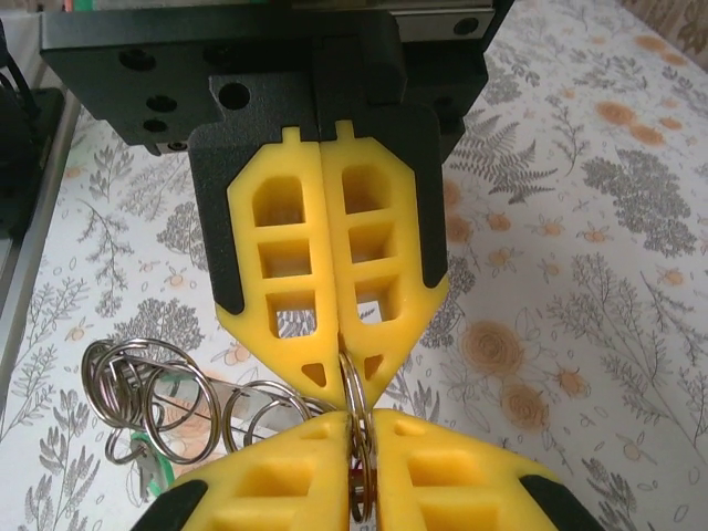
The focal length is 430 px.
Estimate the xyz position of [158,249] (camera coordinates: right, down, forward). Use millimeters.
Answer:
(-154, -12, 335)

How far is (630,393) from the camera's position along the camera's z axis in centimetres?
27.5

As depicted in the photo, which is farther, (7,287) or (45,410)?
(7,287)

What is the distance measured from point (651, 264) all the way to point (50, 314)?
44.9 centimetres

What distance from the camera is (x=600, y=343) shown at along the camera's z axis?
295mm

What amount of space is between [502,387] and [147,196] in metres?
0.319

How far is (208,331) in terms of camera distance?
0.966ft

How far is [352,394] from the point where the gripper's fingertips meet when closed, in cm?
0.8

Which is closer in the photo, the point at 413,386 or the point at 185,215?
the point at 413,386

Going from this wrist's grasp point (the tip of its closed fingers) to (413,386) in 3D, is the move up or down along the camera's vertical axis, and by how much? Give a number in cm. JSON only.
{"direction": "down", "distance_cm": 4.2}

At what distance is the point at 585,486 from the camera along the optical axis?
24.2 cm

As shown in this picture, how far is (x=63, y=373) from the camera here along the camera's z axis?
0.274 m

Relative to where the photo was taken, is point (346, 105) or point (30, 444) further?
point (30, 444)

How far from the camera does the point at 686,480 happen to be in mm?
245

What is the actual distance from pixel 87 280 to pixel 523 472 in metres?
0.338

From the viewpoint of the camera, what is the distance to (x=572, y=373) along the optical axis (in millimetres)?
282

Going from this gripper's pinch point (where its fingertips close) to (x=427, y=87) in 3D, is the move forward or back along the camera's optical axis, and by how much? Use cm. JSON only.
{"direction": "forward", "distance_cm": 2.5}

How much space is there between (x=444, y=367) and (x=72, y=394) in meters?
0.235

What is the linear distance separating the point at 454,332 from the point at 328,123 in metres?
0.232

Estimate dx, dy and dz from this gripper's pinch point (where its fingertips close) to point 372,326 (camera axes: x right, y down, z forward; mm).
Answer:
(2, -22, 4)

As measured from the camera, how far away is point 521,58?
1.695 ft

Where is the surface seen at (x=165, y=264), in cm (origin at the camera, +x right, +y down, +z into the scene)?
(-14.5, 0.0, 32.6)

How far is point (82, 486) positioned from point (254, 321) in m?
0.223

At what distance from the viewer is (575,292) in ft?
1.048

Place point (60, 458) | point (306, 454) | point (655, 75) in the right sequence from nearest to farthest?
point (306, 454)
point (60, 458)
point (655, 75)

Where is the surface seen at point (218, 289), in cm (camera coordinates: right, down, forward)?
(-2.9, 0.5, 9.1)

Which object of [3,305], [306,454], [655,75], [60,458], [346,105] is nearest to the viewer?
[306,454]
